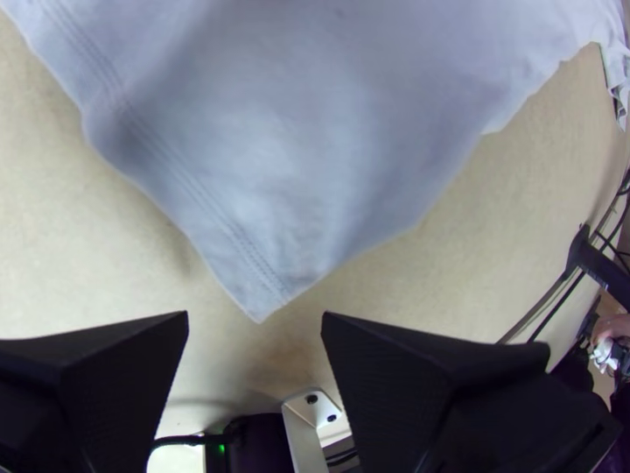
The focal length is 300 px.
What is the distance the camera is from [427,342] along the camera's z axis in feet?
0.211

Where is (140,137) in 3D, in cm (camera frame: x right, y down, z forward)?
(-5.8, -3.5, 8.7)

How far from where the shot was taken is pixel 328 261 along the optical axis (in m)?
0.133

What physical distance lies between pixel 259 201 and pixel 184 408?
5.71 inches

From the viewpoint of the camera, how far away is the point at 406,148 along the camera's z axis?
12.2 cm

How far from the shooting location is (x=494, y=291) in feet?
0.641

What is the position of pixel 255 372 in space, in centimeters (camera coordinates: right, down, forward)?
(-3.1, 7.7, 15.6)

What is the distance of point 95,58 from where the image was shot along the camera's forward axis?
6.9 cm

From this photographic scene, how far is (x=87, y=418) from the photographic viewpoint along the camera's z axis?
0.126 feet

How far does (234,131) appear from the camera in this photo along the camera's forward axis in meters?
0.098

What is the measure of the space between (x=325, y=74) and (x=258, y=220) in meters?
0.061

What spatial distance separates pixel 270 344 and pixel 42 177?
0.133 m

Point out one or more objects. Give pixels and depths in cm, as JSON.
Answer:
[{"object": "t-shirt", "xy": [276, 201], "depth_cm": 11.3}]

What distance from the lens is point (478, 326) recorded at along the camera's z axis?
0.209m

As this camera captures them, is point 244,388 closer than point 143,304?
No

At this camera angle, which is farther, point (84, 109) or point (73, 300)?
point (73, 300)

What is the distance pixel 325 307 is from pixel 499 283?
0.141 meters

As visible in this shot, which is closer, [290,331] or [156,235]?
[156,235]
